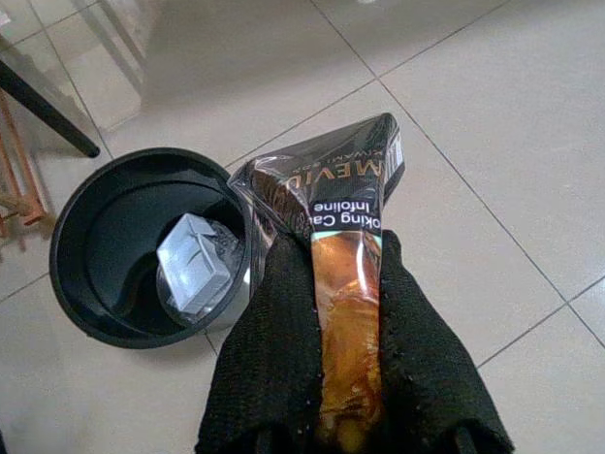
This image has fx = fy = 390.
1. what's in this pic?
A black gripper holds a crumpled dark packet with an orange-brown picture on it, next to a round black bin with some pale packaging inside, on a tiled floor.
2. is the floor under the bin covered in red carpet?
No, the floor is pale tile.
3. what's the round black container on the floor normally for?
Holding rubbish.
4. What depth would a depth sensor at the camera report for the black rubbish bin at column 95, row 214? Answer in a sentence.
The black rubbish bin at column 95, row 214 has a depth from the camera of 53 centimeters.
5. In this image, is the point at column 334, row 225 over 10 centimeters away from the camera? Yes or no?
no
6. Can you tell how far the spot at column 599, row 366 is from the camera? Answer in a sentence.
The distance from the camera to the spot at column 599, row 366 is 61 centimeters.
